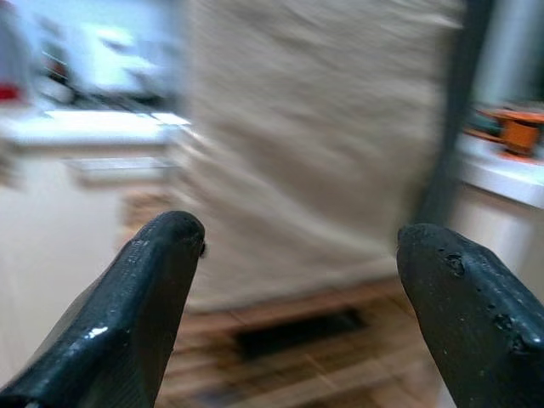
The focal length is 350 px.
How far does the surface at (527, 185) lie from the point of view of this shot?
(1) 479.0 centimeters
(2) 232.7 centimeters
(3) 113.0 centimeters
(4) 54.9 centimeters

4

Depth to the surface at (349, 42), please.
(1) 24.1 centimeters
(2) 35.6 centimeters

2

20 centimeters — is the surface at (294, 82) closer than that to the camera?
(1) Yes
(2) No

2

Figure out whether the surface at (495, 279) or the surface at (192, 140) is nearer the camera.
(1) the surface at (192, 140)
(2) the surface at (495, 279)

2

